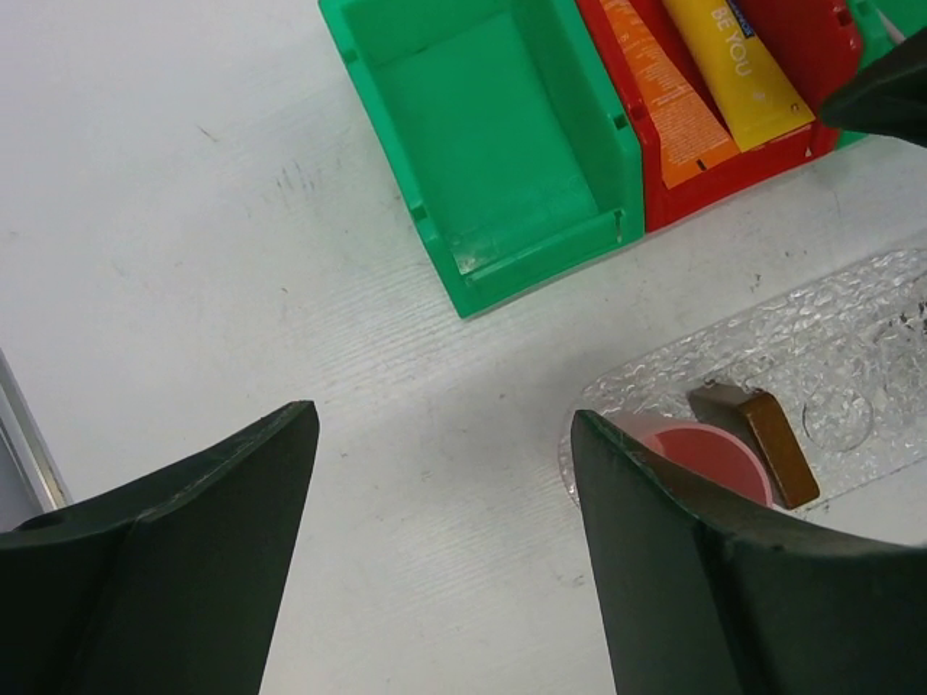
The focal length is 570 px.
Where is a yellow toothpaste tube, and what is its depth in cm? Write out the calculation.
Pixel: (761, 104)
Opposite edges: (704, 78), (763, 47)
Size in pixels = √((763 - 704)² + (78 - 47)²) = 67 px
Physical size ≈ 3.6 cm
Distance from the camera = focal length · physical size / size in pixels = 570 · 3.6 / 67 = 30.6 cm
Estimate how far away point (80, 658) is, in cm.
6.3
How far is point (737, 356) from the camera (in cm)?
36.2
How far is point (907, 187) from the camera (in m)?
0.357
